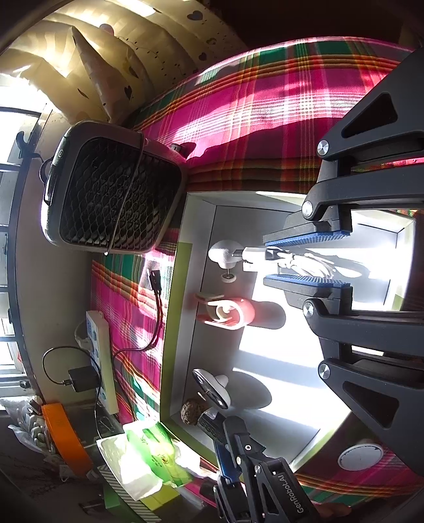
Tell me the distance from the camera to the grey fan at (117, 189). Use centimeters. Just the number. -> 14.2
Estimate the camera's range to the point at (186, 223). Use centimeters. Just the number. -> 14.8
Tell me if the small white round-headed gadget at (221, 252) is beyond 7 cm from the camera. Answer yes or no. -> Yes.
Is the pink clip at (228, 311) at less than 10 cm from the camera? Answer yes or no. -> No.
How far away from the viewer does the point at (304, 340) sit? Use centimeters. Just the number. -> 12.2
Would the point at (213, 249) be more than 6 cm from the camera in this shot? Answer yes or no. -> Yes.
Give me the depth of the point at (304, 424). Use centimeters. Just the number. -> 11.2
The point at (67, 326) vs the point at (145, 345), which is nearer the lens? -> point at (145, 345)
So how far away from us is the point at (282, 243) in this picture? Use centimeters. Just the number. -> 10.2
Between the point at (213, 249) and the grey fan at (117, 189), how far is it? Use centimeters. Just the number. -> 9.4
